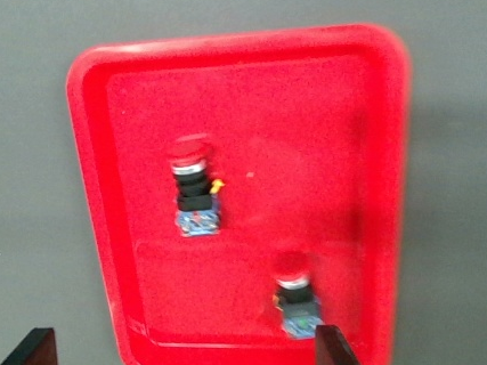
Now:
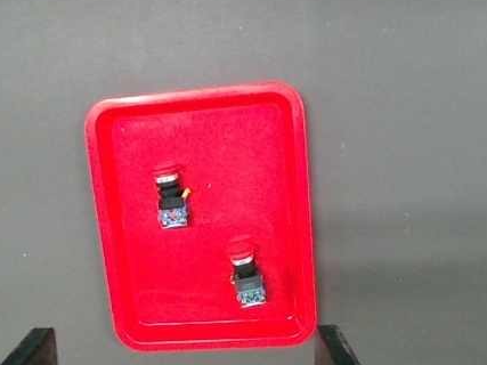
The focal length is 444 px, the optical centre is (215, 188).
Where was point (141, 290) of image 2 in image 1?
[154, 306]
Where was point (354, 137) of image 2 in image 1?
[475, 111]
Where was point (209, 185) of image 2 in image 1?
[250, 175]
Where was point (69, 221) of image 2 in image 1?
[53, 217]
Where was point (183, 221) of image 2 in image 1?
[211, 228]
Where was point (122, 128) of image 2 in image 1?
[122, 89]
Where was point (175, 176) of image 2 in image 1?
[201, 164]
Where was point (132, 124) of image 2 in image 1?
[137, 84]
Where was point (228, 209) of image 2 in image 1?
[276, 209]
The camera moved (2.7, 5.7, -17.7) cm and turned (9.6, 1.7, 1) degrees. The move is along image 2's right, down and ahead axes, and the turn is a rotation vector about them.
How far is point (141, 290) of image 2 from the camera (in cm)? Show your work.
Match in image 1: (154, 306)
Lens distortion: small
Without the rotation = (154, 306) rotated by (-9.6, -1.7, -1) degrees = (139, 392)
Disparity in y = 392 − 290 = 102 px
Pixels from centre = 392 − 188 = 204 px
Depth = (focal length × move down − pixels from centre × move ahead) / disparity = (444 × 5.7 − 204 × (-17.7)) / 102 = (2530.8 − (-3610.8)) / 102 = 6141.6 / 102 = 60.2 cm
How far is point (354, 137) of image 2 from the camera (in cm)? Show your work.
Match in image 1: (475, 111)
Lens distortion: small
Without the rotation = (475, 111) rotated by (-9.6, -1.7, -1) degrees = (453, 183)
Disparity in x = 453 − 354 = 99 px
Pixels from centre = 453 − 215 = 238 px
Depth = (focal length × move right − pixels from centre × move ahead) / disparity = (444 × 2.7 − 238 × (-17.7)) / 99 = (1198.8 − (-4212.6)) / 99 = 5411.4 / 99 = 54.7 cm
